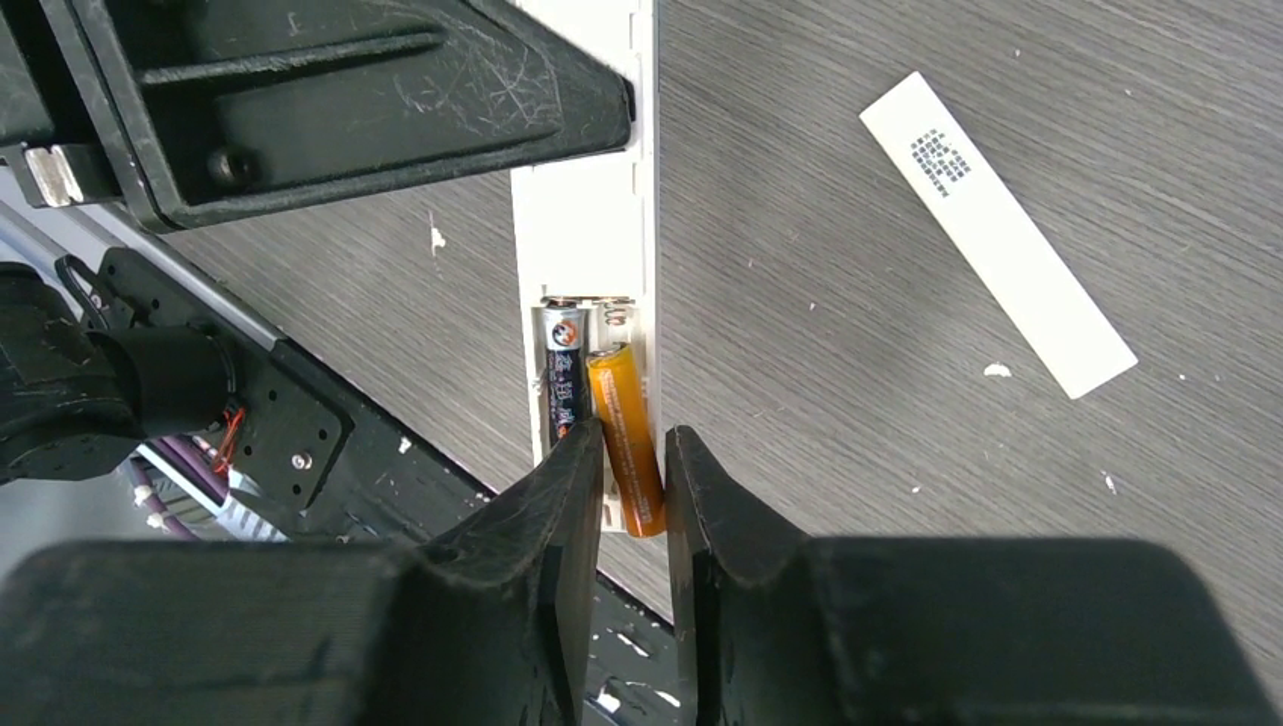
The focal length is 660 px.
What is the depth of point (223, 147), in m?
0.117
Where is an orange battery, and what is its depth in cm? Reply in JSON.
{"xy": [622, 430], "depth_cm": 14.0}
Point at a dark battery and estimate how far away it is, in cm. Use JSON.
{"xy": [562, 380], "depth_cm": 14.0}
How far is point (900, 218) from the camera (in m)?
0.285
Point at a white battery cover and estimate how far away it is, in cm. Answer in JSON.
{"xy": [999, 233], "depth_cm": 27.3}
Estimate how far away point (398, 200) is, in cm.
35.1
